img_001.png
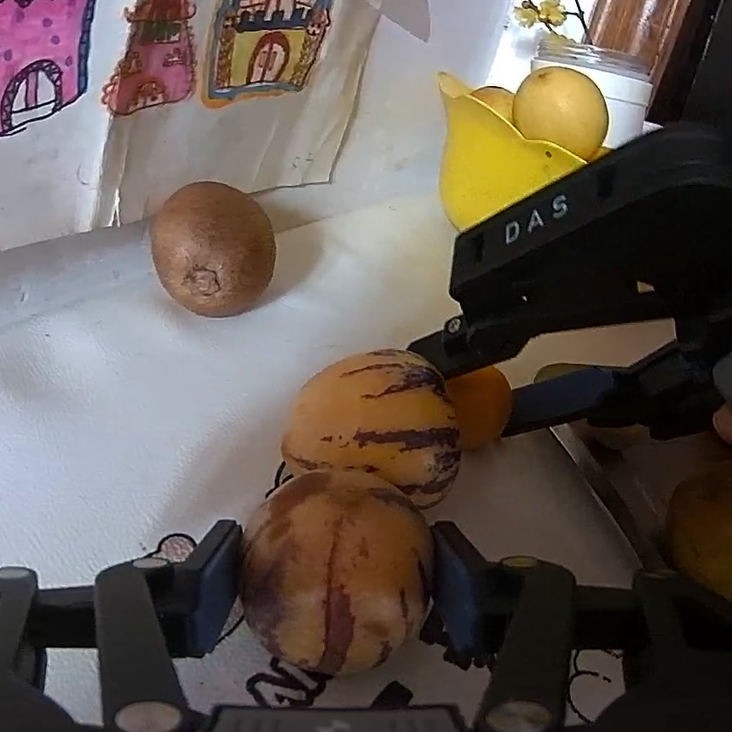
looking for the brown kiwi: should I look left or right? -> left
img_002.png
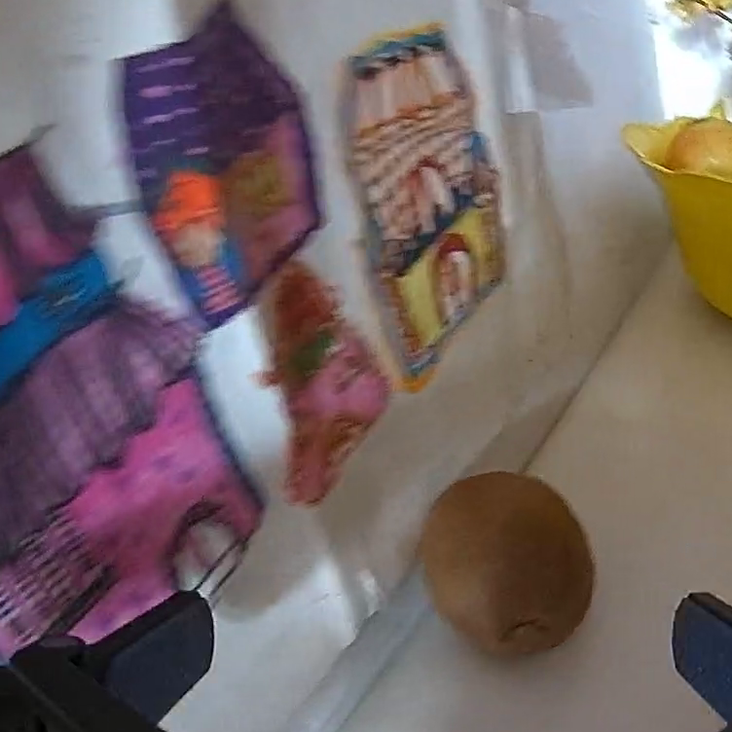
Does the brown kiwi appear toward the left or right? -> right
